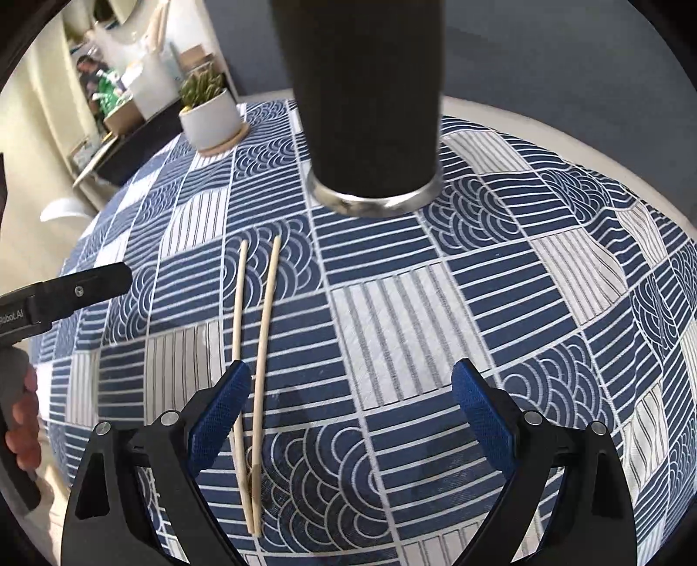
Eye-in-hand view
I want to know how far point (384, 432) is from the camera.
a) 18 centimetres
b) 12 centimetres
b
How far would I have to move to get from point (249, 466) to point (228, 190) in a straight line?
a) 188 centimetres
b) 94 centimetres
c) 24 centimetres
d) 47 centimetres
c
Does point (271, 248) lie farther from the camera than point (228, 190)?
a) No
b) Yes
a
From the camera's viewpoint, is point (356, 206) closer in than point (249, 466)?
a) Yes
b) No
b
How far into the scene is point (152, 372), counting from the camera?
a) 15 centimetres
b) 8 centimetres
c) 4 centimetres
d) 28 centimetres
a
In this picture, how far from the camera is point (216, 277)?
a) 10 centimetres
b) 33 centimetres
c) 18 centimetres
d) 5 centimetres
c
